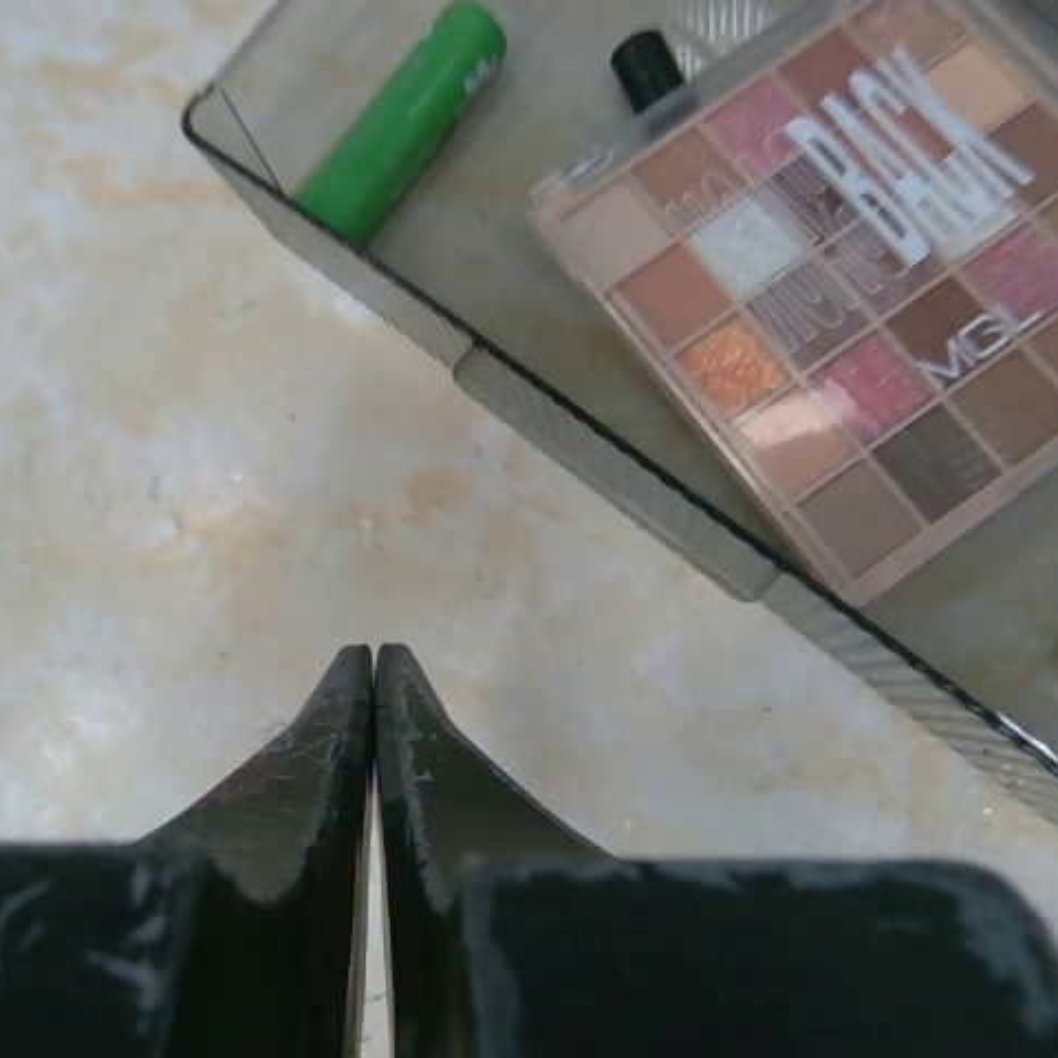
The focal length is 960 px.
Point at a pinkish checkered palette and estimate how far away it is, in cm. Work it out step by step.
Location: (911, 285)
Edge pixels: (767, 68), (1057, 465)
Apparent size = sqrt((1057 - 767)^2 + (465 - 68)^2) = 492 px
True size ≈ 9.7 cm
Depth = focal length * true size / apparent size = 960 * 9.7 / 492 = 18.9 cm
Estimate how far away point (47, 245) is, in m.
0.266
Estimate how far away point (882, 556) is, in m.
0.176
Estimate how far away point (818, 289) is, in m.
0.185
